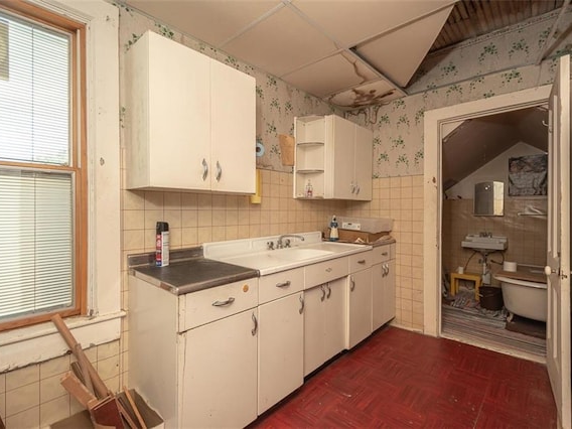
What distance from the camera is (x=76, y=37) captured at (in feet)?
4.99

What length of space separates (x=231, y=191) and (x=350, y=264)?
1.18 metres

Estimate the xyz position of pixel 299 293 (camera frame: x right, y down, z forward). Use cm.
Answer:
(9, 52, 183)

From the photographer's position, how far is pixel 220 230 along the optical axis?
2.06 m

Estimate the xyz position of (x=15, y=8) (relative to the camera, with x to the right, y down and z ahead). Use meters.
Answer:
(-1.29, -0.99, 1.36)

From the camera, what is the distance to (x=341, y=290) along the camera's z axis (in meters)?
2.26

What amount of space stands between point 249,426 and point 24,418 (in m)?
1.08

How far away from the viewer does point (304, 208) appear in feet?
9.15

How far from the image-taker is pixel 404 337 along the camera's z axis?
2.69 m

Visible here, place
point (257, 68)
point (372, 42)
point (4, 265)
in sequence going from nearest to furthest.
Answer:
1. point (4, 265)
2. point (372, 42)
3. point (257, 68)

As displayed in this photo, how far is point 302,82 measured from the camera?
2579 millimetres

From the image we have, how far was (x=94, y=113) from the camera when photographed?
1.52m

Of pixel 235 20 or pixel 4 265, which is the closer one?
pixel 4 265

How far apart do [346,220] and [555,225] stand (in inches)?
62.2

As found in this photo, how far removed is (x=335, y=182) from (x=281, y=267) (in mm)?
1201

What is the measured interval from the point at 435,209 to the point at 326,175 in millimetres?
1129

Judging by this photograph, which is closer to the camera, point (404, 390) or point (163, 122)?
point (163, 122)

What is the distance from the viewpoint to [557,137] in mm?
1611

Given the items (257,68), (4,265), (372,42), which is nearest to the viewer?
(4,265)

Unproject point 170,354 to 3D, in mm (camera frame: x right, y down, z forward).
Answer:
(-531, 649, 1296)

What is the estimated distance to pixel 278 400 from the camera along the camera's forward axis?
5.52 ft

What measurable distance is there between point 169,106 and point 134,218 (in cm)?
68

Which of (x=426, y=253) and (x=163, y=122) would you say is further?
(x=426, y=253)
